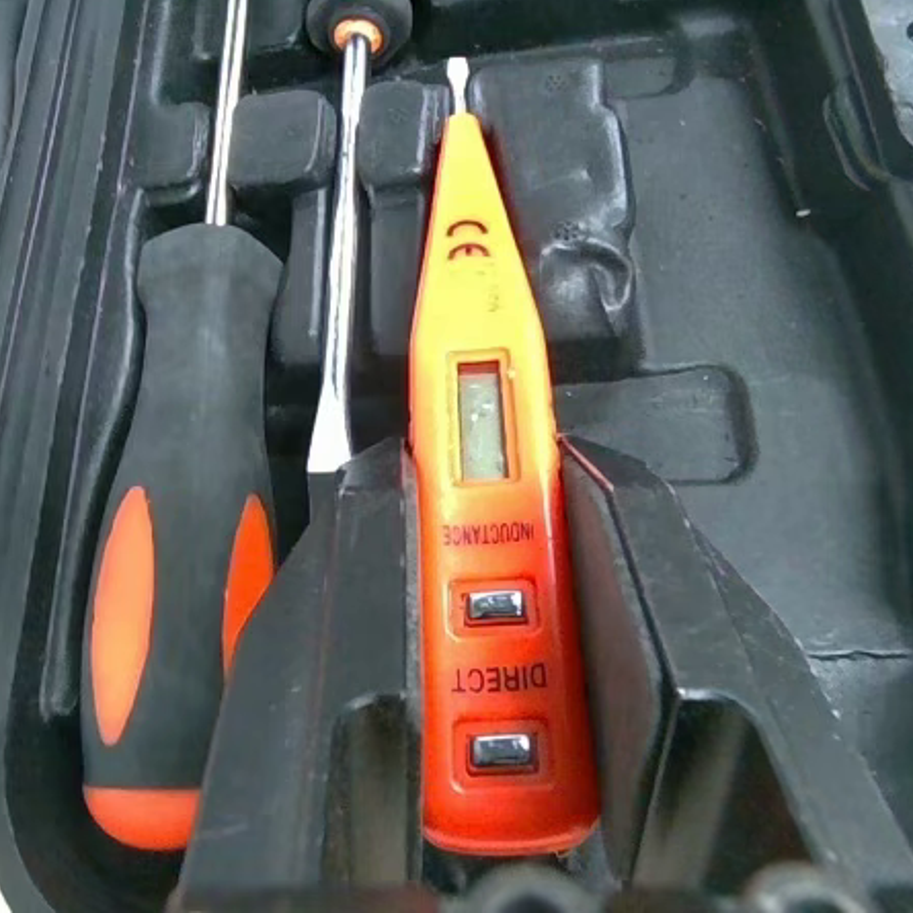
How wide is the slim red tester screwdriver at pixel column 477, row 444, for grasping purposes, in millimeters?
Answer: 16 millimeters
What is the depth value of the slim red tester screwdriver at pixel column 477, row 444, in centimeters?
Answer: 8.9 centimeters
